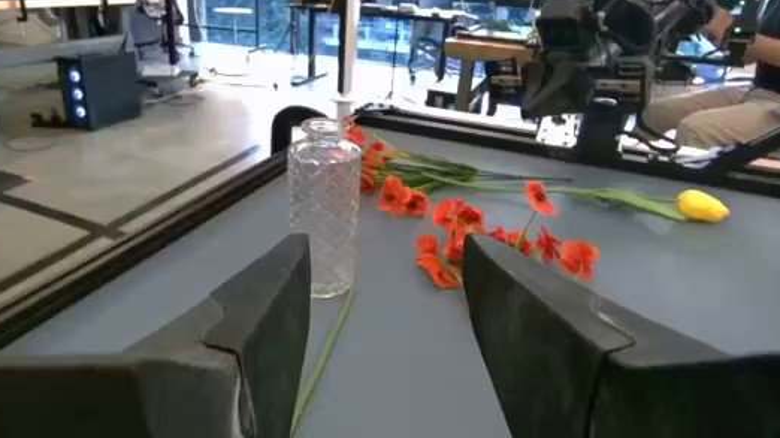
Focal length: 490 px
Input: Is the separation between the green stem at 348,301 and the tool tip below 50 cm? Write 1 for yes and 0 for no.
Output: 1
